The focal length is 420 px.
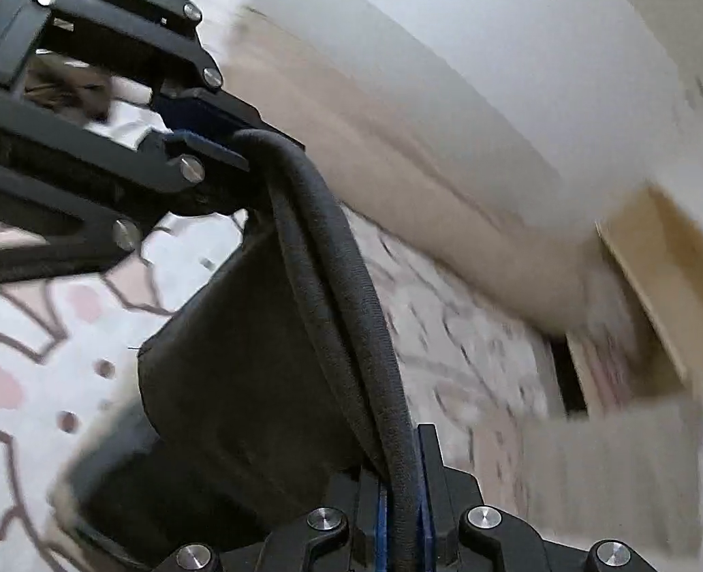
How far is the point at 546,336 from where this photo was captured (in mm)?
1169

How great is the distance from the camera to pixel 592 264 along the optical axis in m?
1.257

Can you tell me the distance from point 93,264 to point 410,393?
68.9 cm

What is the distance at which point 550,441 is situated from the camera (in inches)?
30.06

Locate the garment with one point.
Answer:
[244, 393]

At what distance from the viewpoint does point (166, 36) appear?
0.352 ft

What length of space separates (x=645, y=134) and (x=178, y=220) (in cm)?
133.9

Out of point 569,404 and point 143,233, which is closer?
point 143,233

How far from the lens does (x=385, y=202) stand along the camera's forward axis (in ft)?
3.305

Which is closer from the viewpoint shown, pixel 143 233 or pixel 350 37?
pixel 143 233

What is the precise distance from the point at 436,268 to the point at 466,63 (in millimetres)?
611

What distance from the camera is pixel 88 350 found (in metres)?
0.447

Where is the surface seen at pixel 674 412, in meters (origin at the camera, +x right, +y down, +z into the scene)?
(0.654, 0.246, 0.640)

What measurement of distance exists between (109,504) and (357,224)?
83.2cm

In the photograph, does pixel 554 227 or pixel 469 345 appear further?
pixel 554 227

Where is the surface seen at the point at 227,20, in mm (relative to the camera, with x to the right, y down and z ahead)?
(-306, -630, 818)

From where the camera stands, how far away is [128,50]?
0.332 ft

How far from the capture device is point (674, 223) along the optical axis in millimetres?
1147
